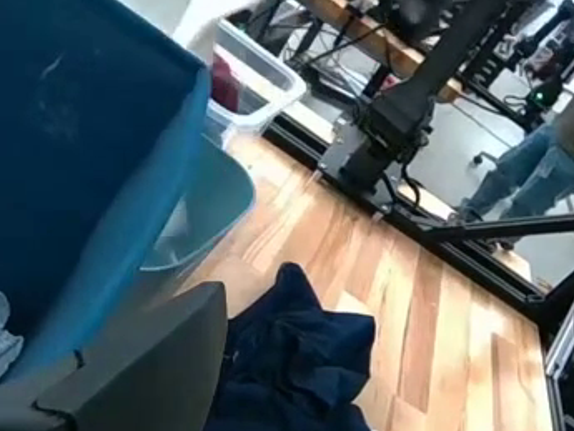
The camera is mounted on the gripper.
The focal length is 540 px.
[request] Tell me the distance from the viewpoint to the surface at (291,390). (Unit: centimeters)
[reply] 45.1 cm
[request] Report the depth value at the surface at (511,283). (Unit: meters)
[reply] 0.909 m
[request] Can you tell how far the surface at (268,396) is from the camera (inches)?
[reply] 17.0 in
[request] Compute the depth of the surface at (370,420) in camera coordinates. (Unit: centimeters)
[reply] 54.1 cm
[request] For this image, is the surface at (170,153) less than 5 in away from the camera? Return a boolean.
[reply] false
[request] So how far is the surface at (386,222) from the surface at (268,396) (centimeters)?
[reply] 49.7 cm
